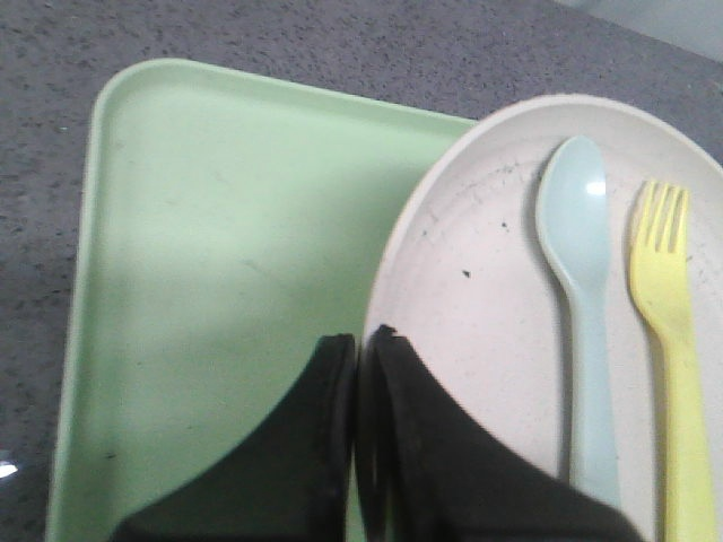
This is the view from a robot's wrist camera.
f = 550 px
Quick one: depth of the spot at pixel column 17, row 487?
6.2 inches
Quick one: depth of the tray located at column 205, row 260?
8.2 inches
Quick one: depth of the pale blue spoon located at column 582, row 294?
7.3 inches
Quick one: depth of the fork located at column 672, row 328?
7.7 inches
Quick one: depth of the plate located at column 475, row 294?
6.6 inches
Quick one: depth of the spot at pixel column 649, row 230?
7.9 inches
